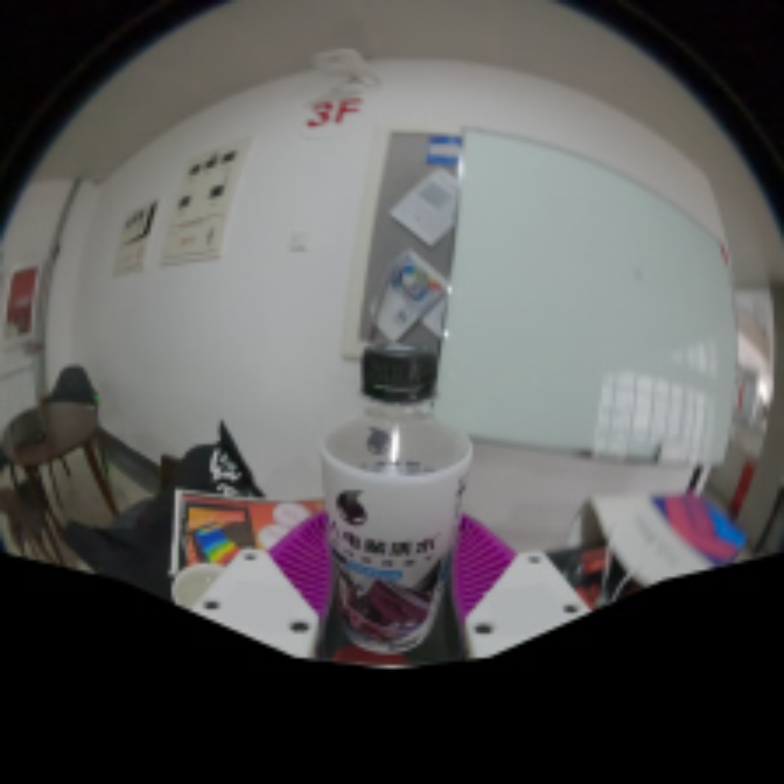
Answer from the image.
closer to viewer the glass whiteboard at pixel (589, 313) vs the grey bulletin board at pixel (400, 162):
The glass whiteboard
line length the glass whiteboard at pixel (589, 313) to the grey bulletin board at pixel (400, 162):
95 cm
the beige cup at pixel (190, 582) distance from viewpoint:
21 cm
